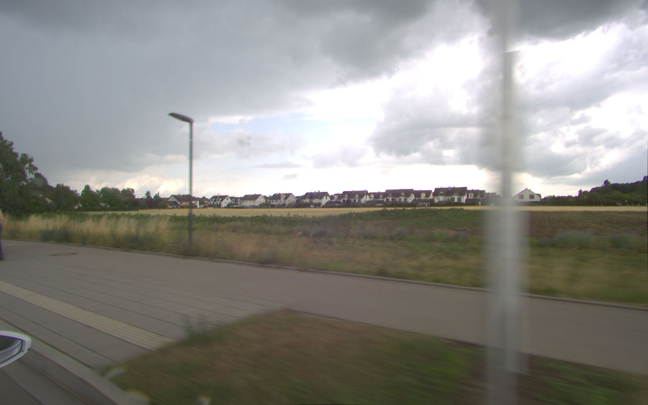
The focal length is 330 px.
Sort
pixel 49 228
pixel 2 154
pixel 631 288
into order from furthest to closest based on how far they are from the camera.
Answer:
pixel 2 154
pixel 49 228
pixel 631 288

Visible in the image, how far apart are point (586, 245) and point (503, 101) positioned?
15.1m

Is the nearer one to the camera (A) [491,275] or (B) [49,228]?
(A) [491,275]

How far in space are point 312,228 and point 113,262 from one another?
46.5 ft

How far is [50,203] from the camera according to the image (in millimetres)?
73271

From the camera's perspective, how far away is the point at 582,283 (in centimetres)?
674

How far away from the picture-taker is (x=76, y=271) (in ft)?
24.8

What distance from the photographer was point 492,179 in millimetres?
1942

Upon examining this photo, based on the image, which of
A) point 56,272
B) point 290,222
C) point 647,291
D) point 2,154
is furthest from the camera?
point 2,154

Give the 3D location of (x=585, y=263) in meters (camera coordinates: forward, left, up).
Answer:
(9.75, -7.67, -1.56)

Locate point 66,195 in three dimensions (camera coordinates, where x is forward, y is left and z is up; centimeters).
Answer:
(7437, 5794, 274)

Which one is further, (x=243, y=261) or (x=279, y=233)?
(x=279, y=233)

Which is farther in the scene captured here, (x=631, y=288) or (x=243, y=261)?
(x=243, y=261)

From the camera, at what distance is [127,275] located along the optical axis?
23.3 feet

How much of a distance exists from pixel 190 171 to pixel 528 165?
33.0 feet

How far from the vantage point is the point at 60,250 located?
11820mm

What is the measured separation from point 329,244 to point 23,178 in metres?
81.4

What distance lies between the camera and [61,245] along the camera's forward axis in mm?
13979

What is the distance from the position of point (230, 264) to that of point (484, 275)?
6.35 metres

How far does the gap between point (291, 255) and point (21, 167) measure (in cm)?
8474

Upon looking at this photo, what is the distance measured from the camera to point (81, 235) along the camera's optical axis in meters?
14.7

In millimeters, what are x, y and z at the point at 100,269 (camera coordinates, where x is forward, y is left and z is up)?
(7839, 5293, -1391)

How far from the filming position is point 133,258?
9.98 metres
